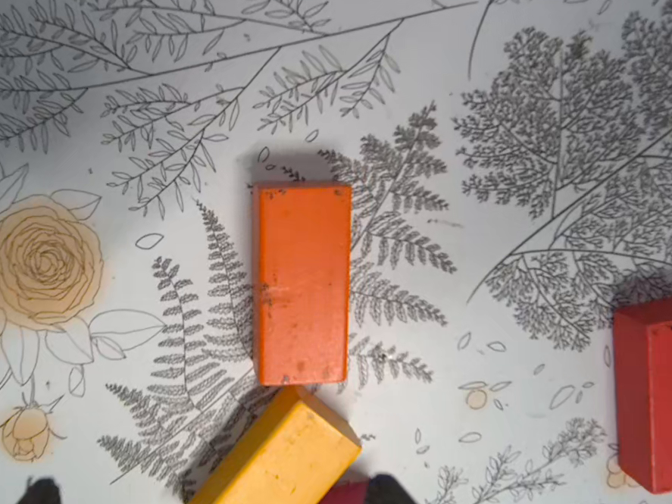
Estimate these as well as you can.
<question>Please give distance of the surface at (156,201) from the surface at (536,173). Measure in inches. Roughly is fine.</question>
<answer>5in</answer>
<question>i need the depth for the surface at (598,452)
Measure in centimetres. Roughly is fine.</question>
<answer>23cm</answer>
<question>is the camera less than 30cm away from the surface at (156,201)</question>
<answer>Yes</answer>
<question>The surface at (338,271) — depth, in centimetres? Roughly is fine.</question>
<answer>17cm</answer>
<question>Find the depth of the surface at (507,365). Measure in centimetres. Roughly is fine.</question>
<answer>21cm</answer>
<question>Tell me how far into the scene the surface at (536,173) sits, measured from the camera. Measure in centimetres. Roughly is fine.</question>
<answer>19cm</answer>
